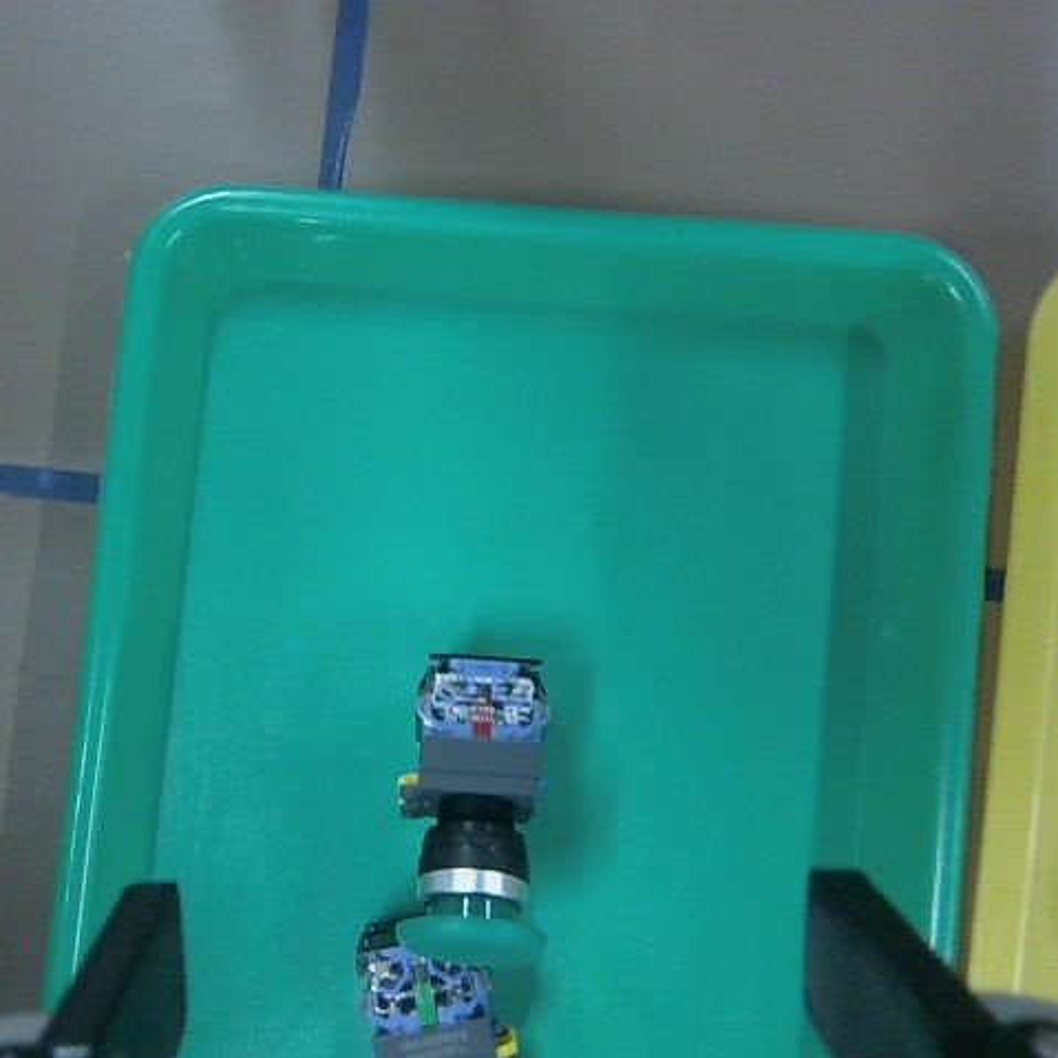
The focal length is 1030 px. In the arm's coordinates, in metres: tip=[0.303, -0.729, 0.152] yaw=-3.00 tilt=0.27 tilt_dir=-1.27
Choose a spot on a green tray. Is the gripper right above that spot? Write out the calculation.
Green tray: pixel (584, 442)
Where the gripper would land: (478, 814)
Gap right in the picture ≈ 0.036 m
Gap up in the picture ≈ 0.107 m
Picture right, in the arm's axes = (cos(yaw), sin(yaw)) = (cos(-3.00), sin(-3.00)) = (-0.990, -0.141)
Picture up, in the arm's axes = (-sin(yaw), cos(yaw)) = (0.141, -0.990)
Move = gap right * picture right + gap up * picture up = 0.036 * (-0.990, -0.141) + 0.107 * (0.141, -0.990) = (-0.021, -0.111) m
Target = tip + move = (0.303, -0.729) + (-0.021, -0.111) = (0.282, -0.840) m
Length of the move = sqrt((-0.021)^2 + (-0.111)^2) = 0.113 m
Lined up (within 0.02 m)? 0.113 >= 0.02, so no
